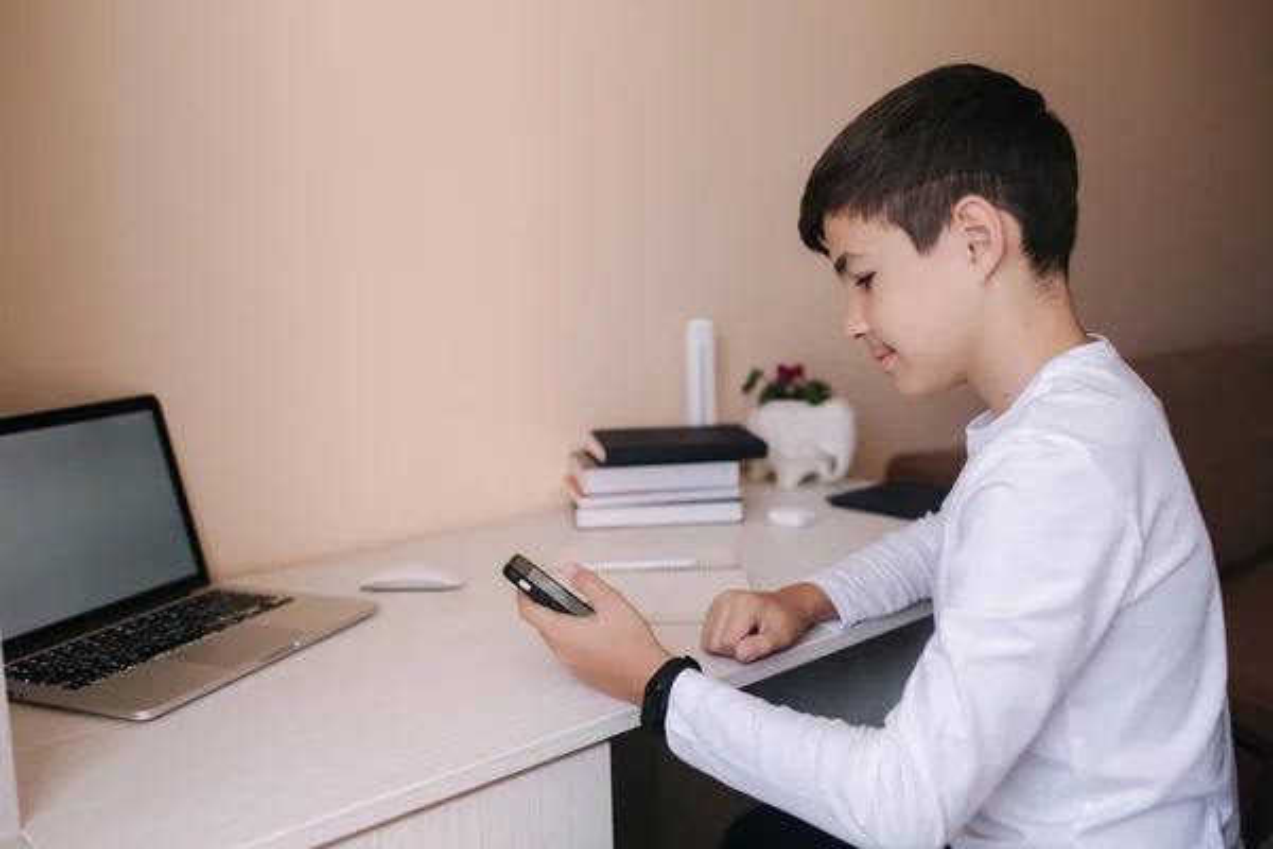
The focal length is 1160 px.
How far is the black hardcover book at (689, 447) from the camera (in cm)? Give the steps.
Opposite edges: (590, 448), (764, 441)
Physical size: about 22.8 cm
Size in the image = sqrt((764 - 590)^2 + (448 - 441)^2) = 174 px
Distance = focal length * physical size / size in the image = 1160 * 22.8 / 174 = 152.0 cm
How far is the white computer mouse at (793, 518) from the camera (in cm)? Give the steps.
Opposite edges: (766, 515), (814, 519)
Physical size: about 6.2 cm
Size in the image = sqrt((814 - 766)^2 + (519 - 515)^2) = 48 px
Distance = focal length * physical size / size in the image = 1160 * 6.2 / 48 = 149.8 cm
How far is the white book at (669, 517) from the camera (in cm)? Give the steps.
Opposite edges: (573, 519), (744, 511)
Physical size: about 22.5 cm
Size in the image = sqrt((744 - 573)^2 + (519 - 511)^2) = 171 px
Distance = focal length * physical size / size in the image = 1160 * 22.5 / 171 = 152.6 cm
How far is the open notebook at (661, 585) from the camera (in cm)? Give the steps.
Opposite edges: (549, 572), (745, 572)
Physical size: about 21.2 cm
Size in the image = 745 - 549 = 196 px
Distance = focal length * physical size / size in the image = 1160 * 21.2 / 196 = 125.5 cm
